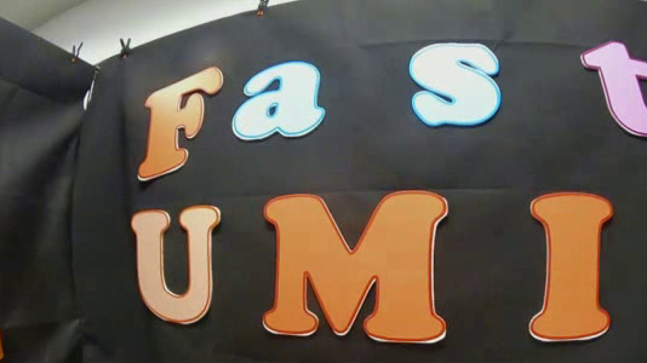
[request] Can you tell how far pixel (454, 128) is from the camera? Tell me briefly.
[reply] About 77.5 cm from the camera.
[request] Range to pixel (213, 288)? Answer in a sentence.
[reply] I'd say 85.0 cm.
[request] how far is pixel (331, 242) from pixel (487, 44) in real life
Tell me briefly.
[reply] About 63.7 cm, straight-line.
[request] How far from pixel (213, 288) is pixel (454, 128)? Tell me briefly.
[reply] 67.0 cm or so.
[request] I'd like the distance from the camera to pixel (577, 85). Tell me briefly.
[reply] Depth: 72.6 cm.
[request] Relative to the camera, is pixel (81, 234) nearer than pixel (487, 44)? True or false?
[reply] false
[request] How far apart are pixel (81, 234) and pixel (577, 85) in real space, point to point? Answer in a sentence.
[reply] It's about 146.0 cm.
[request] Checking: how far is pixel (617, 137) from my camera right now? Tell me briefly.
[reply] Approximately 66.0 cm.
